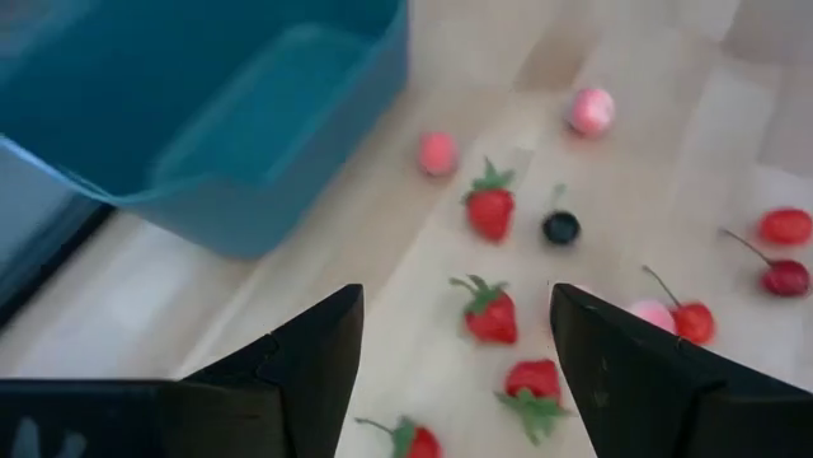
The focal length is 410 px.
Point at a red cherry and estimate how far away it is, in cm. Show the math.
Pixel: (785, 223)
Opposite edges: (785, 208), (785, 244)
Apparent span = 244 - 208 = 36 px
True span ≈ 2.3 cm
Depth = focal length · true span / apparent span = 410 · 2.3 / 36 = 26.2 cm
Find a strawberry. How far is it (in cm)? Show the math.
Pixel: (489, 316)
Opposite edges: (475, 275), (500, 342)
Apparent span = √((500 - 475)² + (342 - 275)²) = 72 px
True span ≈ 4.5 cm
Depth = focal length · true span / apparent span = 410 · 4.5 / 72 = 25.6 cm
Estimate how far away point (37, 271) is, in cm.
31.6
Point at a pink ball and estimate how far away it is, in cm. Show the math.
Pixel: (591, 116)
Opposite edges: (585, 135), (600, 90)
Apparent span = √((600 - 585)² + (135 - 90)²) = 47 px
True span ≈ 3.4 cm
Depth = focal length · true span / apparent span = 410 · 3.4 / 47 = 29.7 cm
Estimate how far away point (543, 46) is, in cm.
37.3
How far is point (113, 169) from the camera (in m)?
0.318
